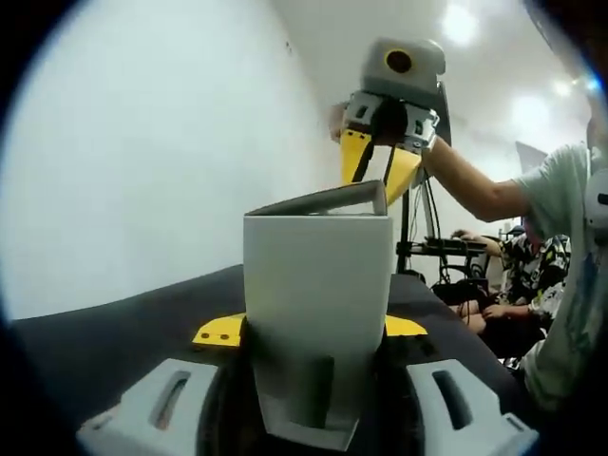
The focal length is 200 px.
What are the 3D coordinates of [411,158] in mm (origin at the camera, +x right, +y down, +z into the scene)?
(76, -52, 127)

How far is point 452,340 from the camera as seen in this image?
20.8 centimetres

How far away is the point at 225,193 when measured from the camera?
0.69 meters

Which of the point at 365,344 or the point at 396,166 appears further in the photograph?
the point at 396,166

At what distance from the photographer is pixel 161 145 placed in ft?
1.25

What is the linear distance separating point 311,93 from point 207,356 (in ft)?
7.61

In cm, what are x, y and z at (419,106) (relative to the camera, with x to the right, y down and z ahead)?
(10.8, -11.8, 14.5)

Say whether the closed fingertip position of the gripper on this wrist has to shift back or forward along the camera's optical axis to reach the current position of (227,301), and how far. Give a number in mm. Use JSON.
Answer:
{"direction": "forward", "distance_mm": 263}

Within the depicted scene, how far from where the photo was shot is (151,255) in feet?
1.25

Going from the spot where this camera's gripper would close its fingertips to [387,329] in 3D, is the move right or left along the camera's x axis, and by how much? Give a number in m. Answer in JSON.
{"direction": "right", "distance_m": 0.042}

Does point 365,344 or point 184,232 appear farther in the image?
point 184,232

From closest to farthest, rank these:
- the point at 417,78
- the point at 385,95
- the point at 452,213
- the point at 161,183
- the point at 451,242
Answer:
1. the point at 417,78
2. the point at 385,95
3. the point at 161,183
4. the point at 451,242
5. the point at 452,213

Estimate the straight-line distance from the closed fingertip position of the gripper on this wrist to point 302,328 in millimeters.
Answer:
44

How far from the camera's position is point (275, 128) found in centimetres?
105.8

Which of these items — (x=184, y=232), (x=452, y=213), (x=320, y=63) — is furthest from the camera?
(x=452, y=213)

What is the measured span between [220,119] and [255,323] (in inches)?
29.36

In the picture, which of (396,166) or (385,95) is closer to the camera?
(396,166)

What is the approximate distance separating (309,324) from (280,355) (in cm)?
2.5

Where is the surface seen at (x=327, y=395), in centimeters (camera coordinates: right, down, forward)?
(1.0, 8.6, 7.6)

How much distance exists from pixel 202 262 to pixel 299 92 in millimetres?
1591

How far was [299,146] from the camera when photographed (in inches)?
59.74

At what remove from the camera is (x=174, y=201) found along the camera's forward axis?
0.46 metres

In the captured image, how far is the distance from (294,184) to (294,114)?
560 millimetres

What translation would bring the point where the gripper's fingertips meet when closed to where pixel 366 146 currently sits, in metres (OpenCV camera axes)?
(0.045, -0.111, 0.011)

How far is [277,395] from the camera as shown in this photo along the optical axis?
0.270 feet

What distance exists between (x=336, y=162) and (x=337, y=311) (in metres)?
2.52

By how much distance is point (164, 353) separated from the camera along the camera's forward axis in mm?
168
